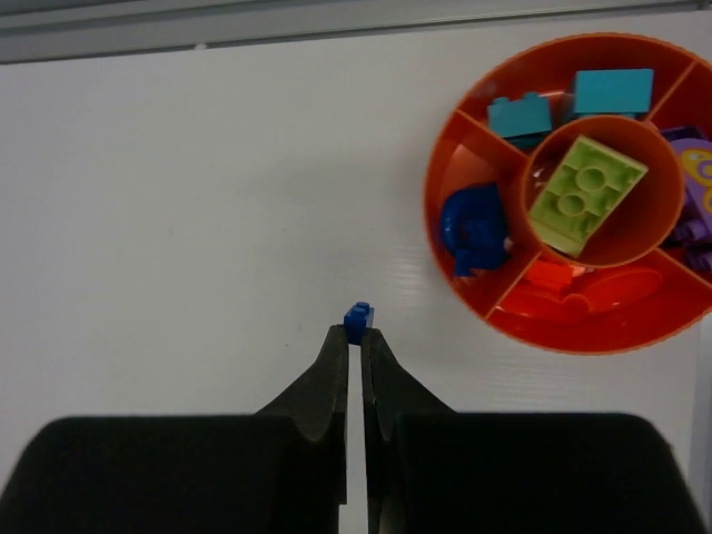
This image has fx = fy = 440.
- the spot at pixel (675, 70) z distance from camera (millimetres): 193
- range to the spot at pixel (552, 240) (millimetres): 223
- the spot at pixel (148, 80)/the spot at pixel (428, 220) closer to camera: spot at pixel (428, 220)
